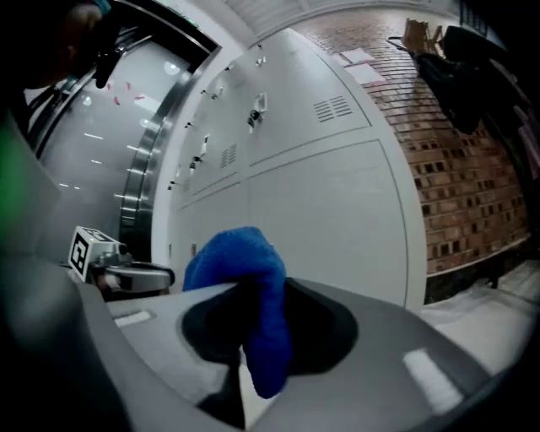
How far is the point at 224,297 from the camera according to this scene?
6.2 cm

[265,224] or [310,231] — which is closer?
[310,231]

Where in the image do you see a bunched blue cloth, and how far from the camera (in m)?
(240, 268), 0.085 m

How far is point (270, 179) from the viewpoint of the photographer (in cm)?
24.9

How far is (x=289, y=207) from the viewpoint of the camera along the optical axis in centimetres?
21.8

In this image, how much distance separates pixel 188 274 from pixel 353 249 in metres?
0.194

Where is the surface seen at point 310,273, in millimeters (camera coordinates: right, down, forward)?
(61, 91, 183)

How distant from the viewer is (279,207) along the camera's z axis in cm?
22.8

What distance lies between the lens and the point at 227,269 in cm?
8.3

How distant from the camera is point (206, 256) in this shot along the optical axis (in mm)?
82

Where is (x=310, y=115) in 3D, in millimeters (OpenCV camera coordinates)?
(82, -209, 220)

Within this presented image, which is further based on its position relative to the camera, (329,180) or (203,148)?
(203,148)

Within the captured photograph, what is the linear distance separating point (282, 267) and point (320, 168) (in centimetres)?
17.2

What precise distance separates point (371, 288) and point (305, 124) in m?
0.306

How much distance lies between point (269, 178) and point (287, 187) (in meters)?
0.047

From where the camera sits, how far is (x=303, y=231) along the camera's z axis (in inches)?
7.84

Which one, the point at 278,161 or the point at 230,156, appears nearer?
the point at 278,161

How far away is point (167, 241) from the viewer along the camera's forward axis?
564 mm
